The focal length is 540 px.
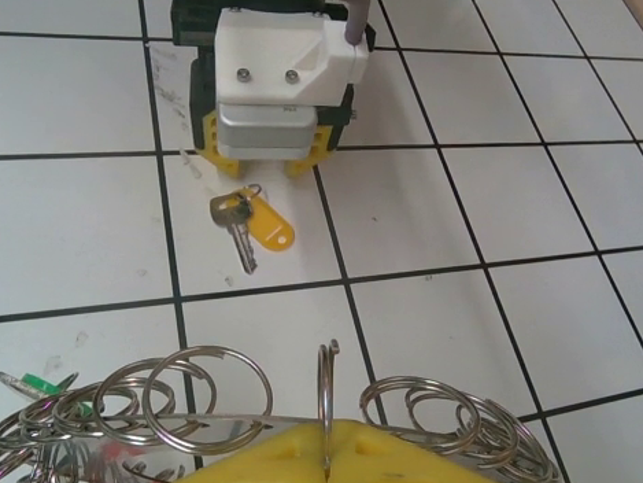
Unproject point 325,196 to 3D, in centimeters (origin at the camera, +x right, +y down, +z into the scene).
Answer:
(0.3, -2.9, 35.5)

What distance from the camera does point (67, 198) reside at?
307 mm

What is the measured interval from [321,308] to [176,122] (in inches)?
6.06

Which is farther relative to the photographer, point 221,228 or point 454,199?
point 454,199

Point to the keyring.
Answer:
(237, 430)

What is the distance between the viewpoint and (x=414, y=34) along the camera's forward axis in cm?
46.2

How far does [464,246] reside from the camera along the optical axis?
0.365 meters

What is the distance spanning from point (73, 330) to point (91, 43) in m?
0.205

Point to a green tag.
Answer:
(40, 383)

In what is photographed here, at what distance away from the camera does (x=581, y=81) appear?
0.494 metres

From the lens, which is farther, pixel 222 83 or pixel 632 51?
pixel 632 51

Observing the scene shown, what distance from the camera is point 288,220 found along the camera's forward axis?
0.339 metres

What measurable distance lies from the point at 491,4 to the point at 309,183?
29.7 cm

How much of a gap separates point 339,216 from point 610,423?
211 millimetres

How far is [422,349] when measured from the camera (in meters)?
0.320

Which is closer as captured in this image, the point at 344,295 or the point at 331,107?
the point at 331,107

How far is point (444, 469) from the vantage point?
72 mm

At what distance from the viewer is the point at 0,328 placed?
263 mm

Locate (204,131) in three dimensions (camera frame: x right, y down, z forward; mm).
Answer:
(-63, -60, 294)
